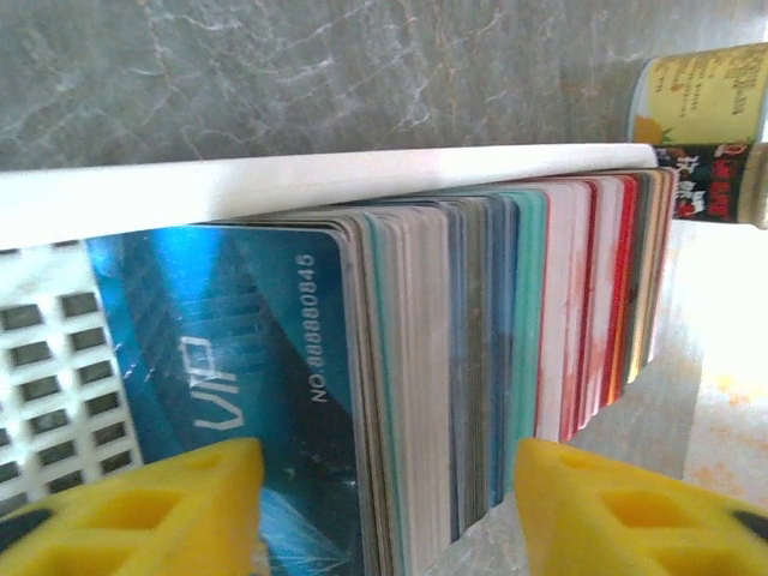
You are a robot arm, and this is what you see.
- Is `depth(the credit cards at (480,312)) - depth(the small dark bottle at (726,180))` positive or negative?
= negative
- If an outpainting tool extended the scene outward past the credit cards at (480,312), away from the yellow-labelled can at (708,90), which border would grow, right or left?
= left
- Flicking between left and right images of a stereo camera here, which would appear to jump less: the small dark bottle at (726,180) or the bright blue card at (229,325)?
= the small dark bottle
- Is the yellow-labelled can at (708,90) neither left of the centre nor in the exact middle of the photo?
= yes
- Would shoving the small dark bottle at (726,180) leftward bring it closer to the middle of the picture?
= yes
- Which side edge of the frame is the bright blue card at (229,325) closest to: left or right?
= left
